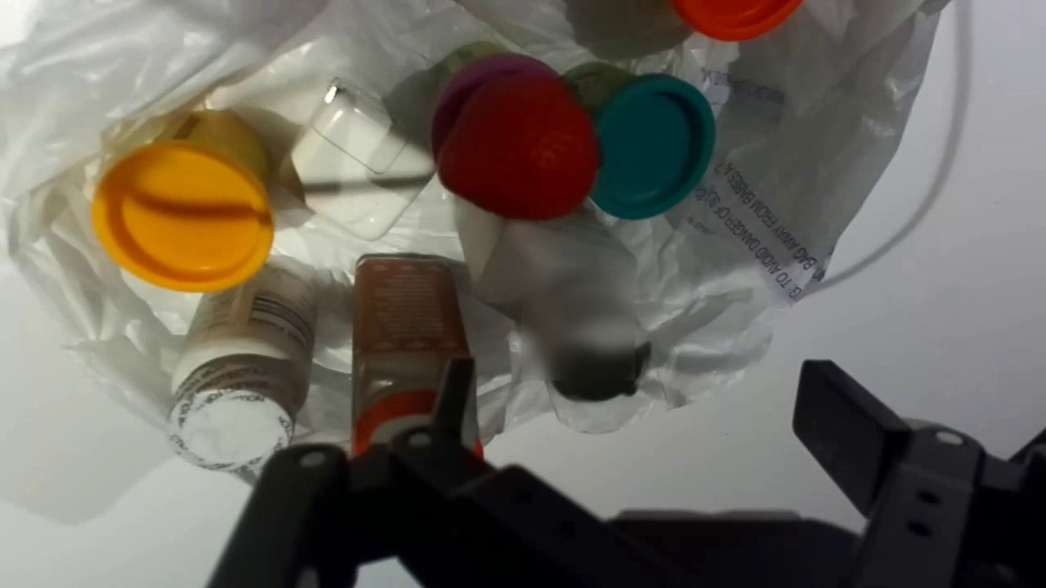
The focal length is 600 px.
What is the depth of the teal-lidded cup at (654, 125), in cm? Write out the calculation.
Real span ≈ 4.9 cm
Opposite edges: (649, 217), (657, 73)
Span in the image = √((657 - 649)² + (217 - 73)²) = 144 px
Depth = focal length · real span / span in the image = 600 · 4.9 / 144 = 20.4 cm
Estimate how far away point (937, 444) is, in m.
0.113
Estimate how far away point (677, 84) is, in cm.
19.6
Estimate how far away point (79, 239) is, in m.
0.211
